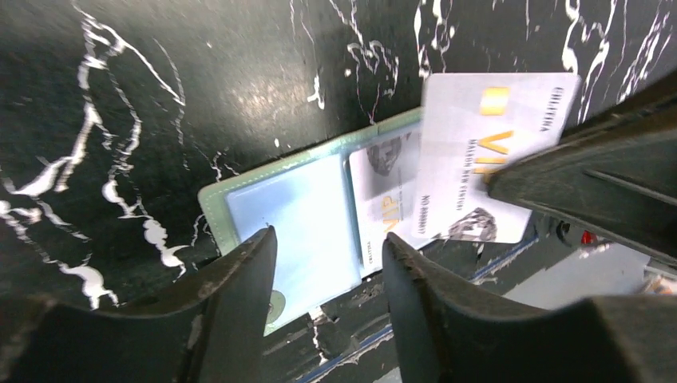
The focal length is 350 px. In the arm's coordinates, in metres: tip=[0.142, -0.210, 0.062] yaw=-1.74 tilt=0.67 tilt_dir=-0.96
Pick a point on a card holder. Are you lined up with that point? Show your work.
Card holder: at (292, 195)
Going straight down, the gripper lands at: (290, 201)
Gap right in the image ≈ 0.003 m
Gap up in the image ≈ 0.002 m
Image right, in the arm's axes = (cos(yaw), sin(yaw)) = (cos(-1.74), sin(-1.74)) = (-0.168, -0.986)
Image up, in the arm's axes = (-sin(yaw), cos(yaw)) = (0.986, -0.168)
Move = gap right × image right + gap up × image up = 0.003 × (-0.168, -0.986) + 0.002 × (0.986, -0.168) = (0.001, -0.003) m
Goal = tip + move = (0.142, -0.210) + (0.001, -0.003) = (0.143, -0.213) m
Length of the move = √(0.001² + (-0.003)²) = 0.003 m
Lined up (within 0.02 m)? 0.003 < 0.02, so yes
